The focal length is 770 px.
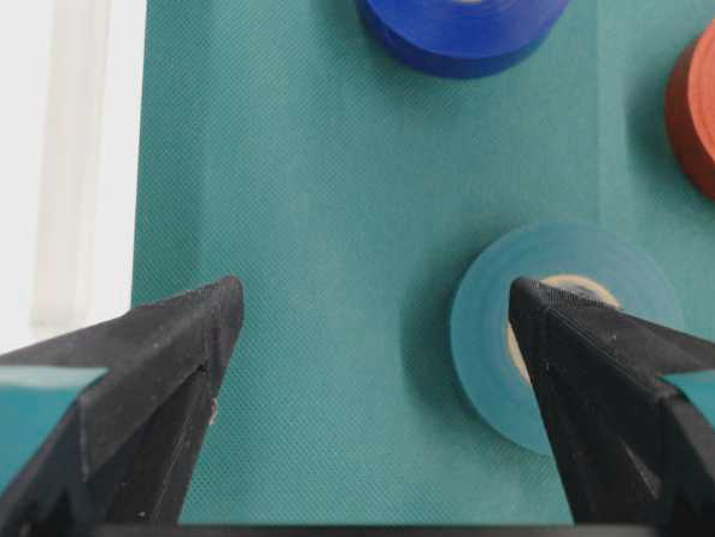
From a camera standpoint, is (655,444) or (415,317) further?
(415,317)

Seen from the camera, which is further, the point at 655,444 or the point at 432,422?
the point at 432,422

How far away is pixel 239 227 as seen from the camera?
0.25 m

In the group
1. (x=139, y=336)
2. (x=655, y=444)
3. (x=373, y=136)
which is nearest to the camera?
(x=655, y=444)

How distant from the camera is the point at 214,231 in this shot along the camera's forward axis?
0.25 m

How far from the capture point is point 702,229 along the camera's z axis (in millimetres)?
253

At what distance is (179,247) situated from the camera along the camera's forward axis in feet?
0.80

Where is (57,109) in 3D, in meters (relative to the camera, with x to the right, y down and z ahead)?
(-0.097, -0.051, 0.247)

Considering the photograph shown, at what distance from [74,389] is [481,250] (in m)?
0.17

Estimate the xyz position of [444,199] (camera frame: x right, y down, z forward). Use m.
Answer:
(0.028, -0.023, 0.252)

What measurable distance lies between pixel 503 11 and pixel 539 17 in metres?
0.01

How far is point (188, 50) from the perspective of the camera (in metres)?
0.26

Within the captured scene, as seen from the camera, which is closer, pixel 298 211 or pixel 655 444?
pixel 655 444

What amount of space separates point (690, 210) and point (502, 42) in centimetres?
8.4

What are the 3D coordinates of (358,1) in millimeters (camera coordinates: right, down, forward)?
(0, -88, 254)

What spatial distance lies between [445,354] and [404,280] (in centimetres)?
2.7

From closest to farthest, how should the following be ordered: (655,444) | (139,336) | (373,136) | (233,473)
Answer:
(655,444)
(139,336)
(233,473)
(373,136)

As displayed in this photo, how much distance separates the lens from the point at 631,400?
0.321 feet

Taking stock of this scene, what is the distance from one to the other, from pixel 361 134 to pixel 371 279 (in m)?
0.05

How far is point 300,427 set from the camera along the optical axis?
0.24 meters

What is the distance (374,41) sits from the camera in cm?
25.9

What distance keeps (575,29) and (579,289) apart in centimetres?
9.4

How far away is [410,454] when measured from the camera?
238mm
